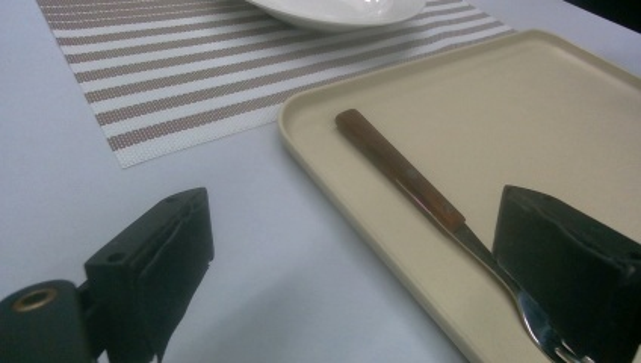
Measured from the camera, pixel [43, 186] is 16 centimeters away.
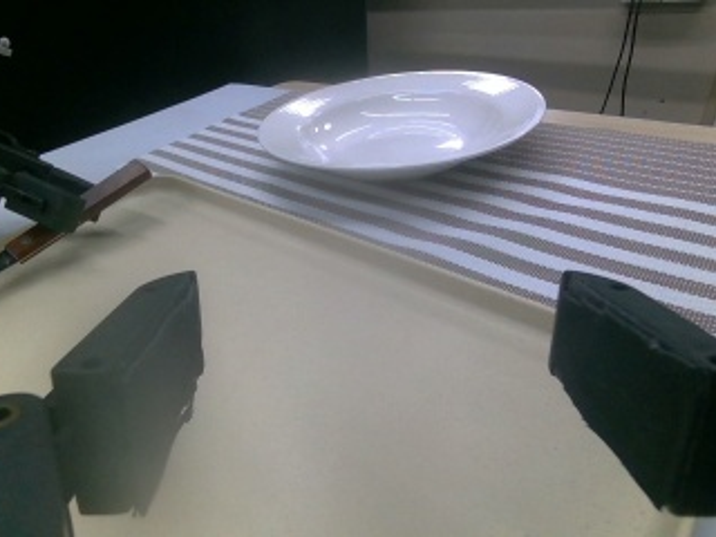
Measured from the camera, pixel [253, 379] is 20 centimeters away.
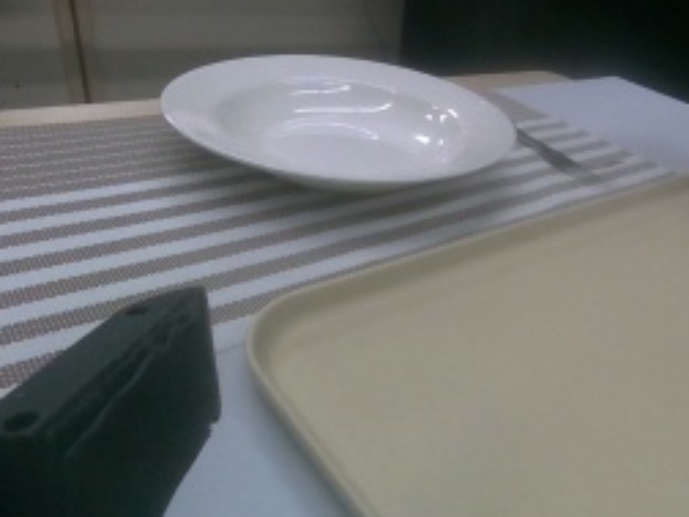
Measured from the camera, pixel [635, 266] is 30 centimeters away.
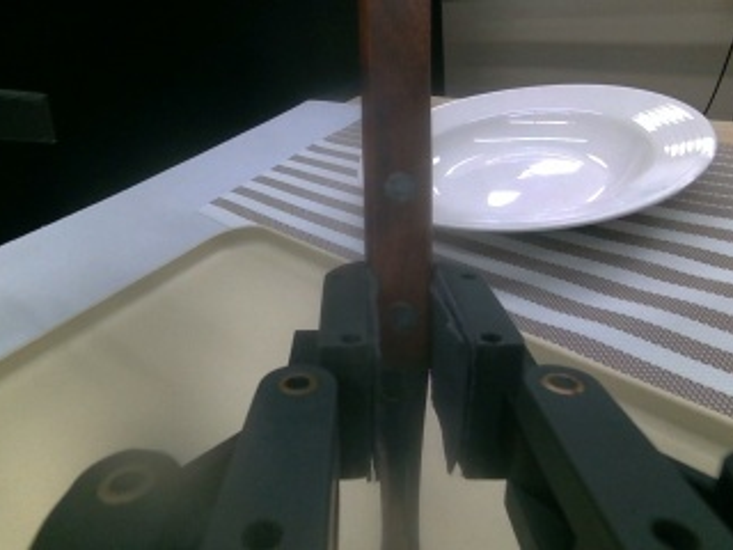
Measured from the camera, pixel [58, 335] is 29 centimeters away.
